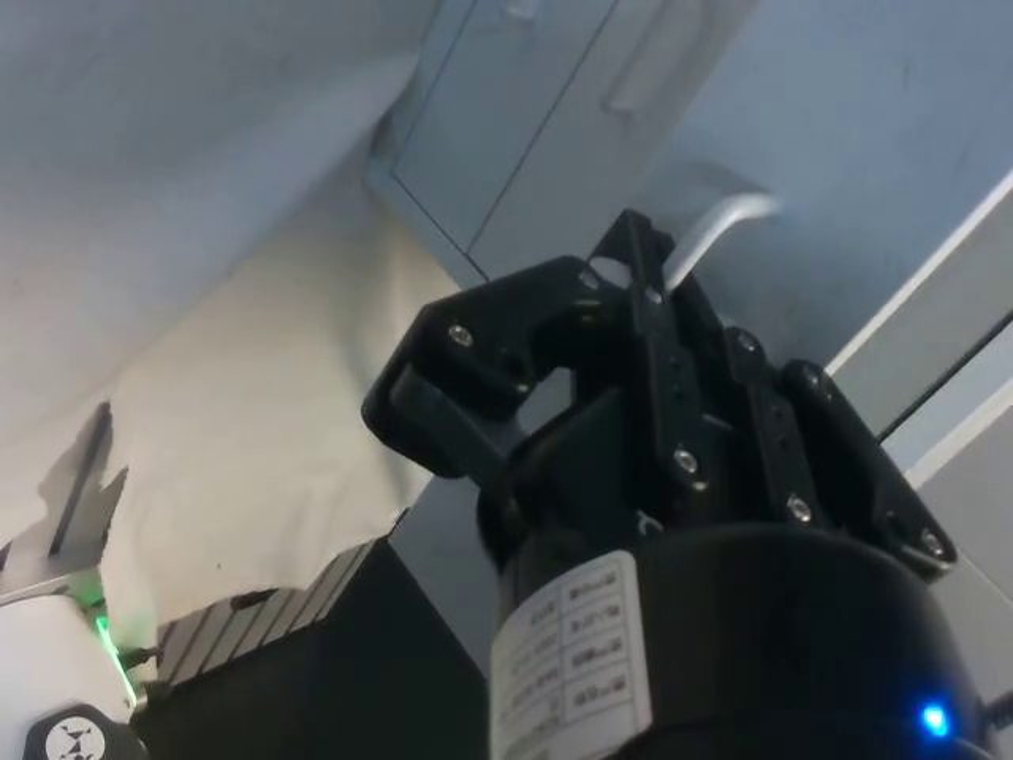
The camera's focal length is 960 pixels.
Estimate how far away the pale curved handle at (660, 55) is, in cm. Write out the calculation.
Physical span ≈ 2.1 cm
Endpoints: (639, 42), (677, 66)
Span in the image = sqrt((677 - 639)^2 + (66 - 42)^2) = 45 px
Distance = focal length * physical span / span in the image = 960 * 2.1 / 45 = 44.8 cm
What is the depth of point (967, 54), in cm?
34.2
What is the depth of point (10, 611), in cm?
67.9
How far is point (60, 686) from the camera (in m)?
0.669
